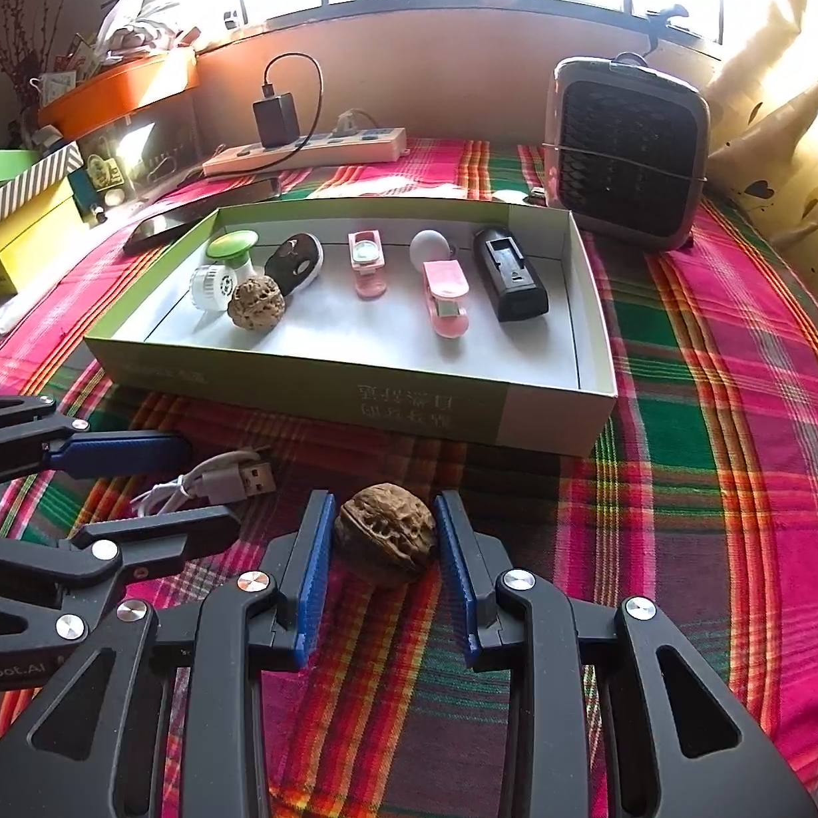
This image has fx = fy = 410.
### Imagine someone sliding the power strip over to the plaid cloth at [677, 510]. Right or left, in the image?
right

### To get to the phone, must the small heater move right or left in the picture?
left

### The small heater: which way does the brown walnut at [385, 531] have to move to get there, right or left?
right

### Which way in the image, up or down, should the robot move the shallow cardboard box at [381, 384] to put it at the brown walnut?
down

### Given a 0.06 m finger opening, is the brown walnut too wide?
no

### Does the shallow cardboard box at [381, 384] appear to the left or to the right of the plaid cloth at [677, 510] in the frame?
left

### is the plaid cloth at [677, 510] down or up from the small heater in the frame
down

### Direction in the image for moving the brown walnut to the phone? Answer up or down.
up

